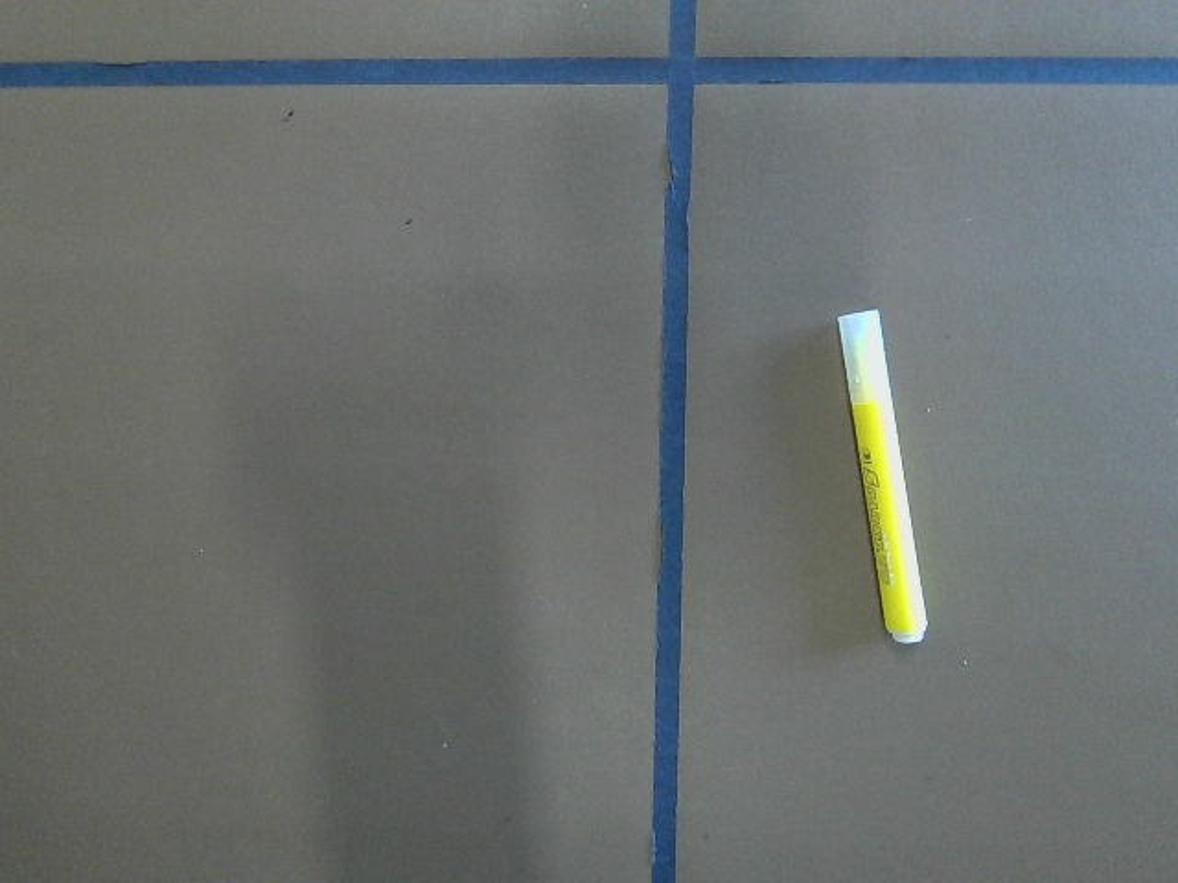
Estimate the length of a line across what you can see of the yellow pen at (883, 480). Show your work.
Real span ≈ 13.4 cm
Endpoints: (857, 312), (908, 643)
Span in the image = sqrt((908 - 857)^2 + (643 - 312)^2) = 335 px
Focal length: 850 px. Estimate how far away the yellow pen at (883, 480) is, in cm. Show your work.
Depth = focal length * real span / span in the image = 850 * 13.4 / 335 = 34.0 cm
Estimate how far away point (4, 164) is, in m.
0.352
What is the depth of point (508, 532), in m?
0.353
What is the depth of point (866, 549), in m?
0.347
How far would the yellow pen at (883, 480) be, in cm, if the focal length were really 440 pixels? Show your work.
Depth = focal length * real span / span in the image = 440 * 13.4 / 335 = 17.6 cm
